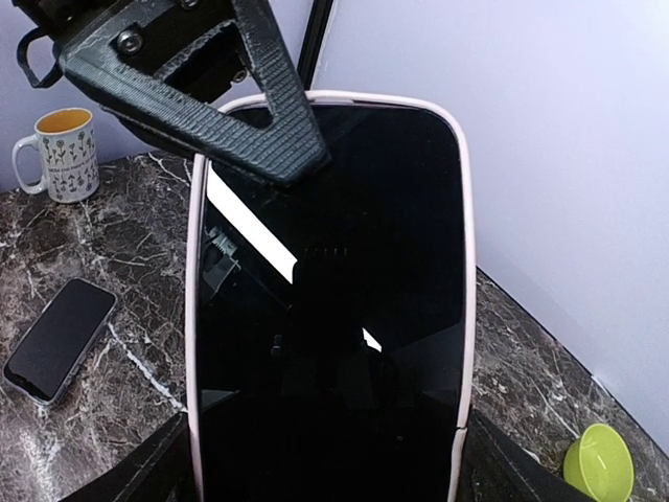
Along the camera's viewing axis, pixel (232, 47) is 107 mm out.
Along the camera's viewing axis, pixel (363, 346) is 89 mm out.
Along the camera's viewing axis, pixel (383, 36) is 587 mm out.
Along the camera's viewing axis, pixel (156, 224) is 452 mm out.
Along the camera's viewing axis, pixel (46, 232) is 383 mm out.
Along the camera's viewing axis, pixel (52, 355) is 271 mm out.
